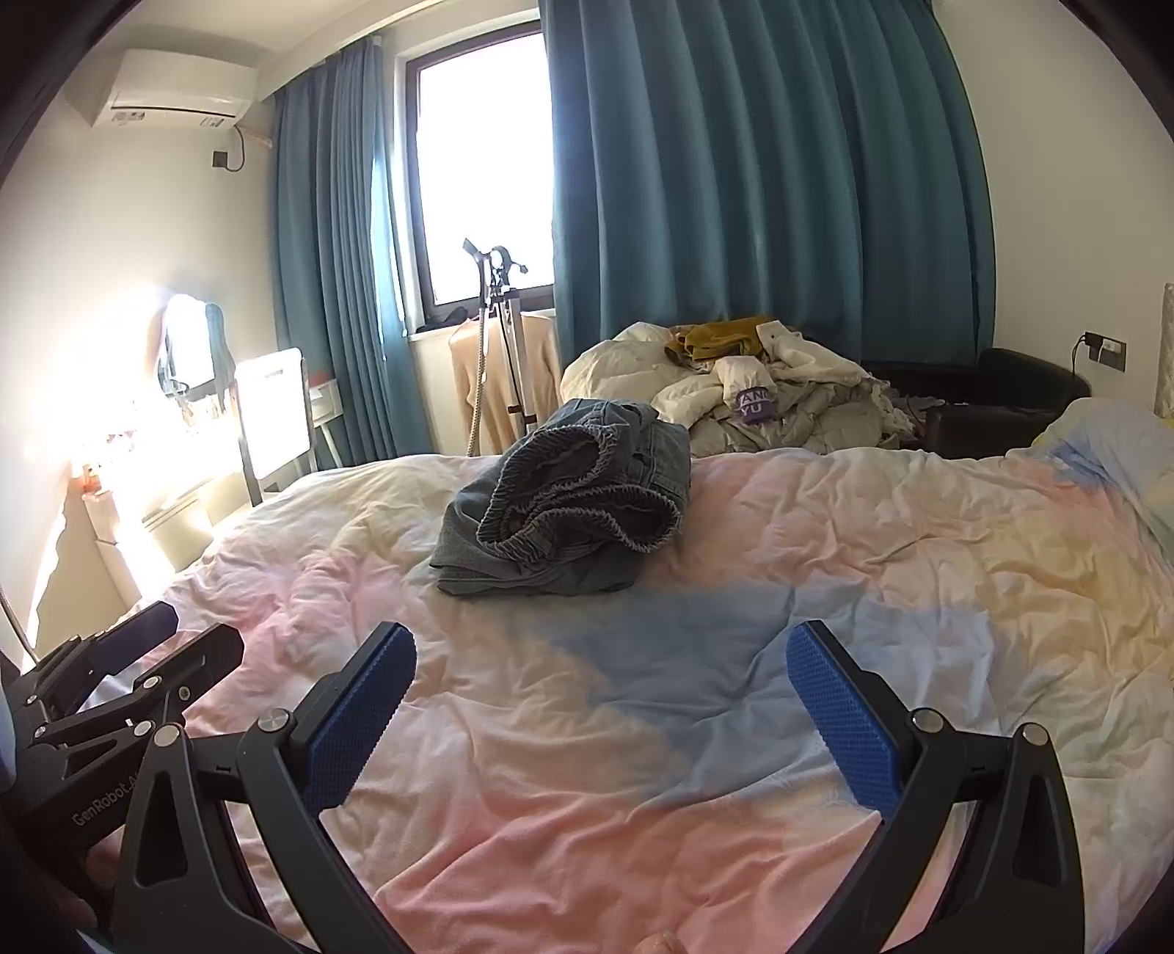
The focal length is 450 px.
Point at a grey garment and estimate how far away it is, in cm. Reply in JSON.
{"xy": [593, 492], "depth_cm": 40.3}
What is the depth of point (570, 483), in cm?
39.8
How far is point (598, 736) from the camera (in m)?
0.268
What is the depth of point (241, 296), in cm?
135.5
